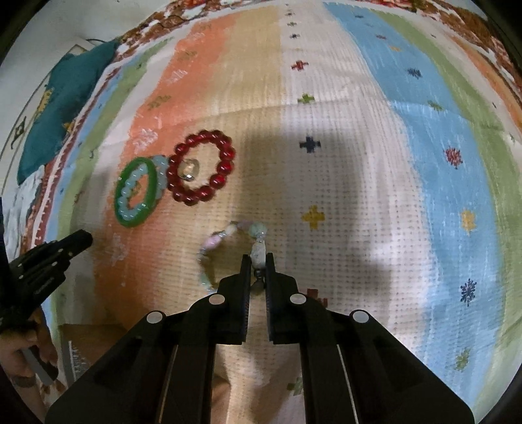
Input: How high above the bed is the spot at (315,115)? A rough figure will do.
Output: 0 inches
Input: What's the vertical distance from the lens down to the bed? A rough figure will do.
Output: 5 inches
